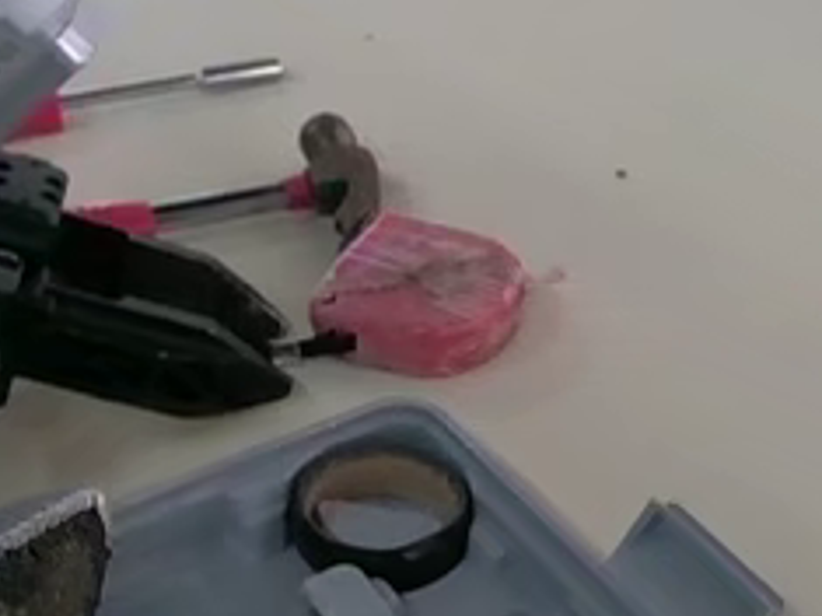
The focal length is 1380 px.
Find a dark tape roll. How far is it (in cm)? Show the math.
Pixel: (372, 470)
Edges: (290, 488), (470, 535)
Size in the image = √((470 − 290)² + (535 − 488)²) = 186 px
True size ≈ 4.6 cm
Depth = focal length × true size ÷ size in the image = 1380 × 4.6 ÷ 186 = 34.1 cm
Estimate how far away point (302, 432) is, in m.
0.34
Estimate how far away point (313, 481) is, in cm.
33.1
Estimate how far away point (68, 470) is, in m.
0.36
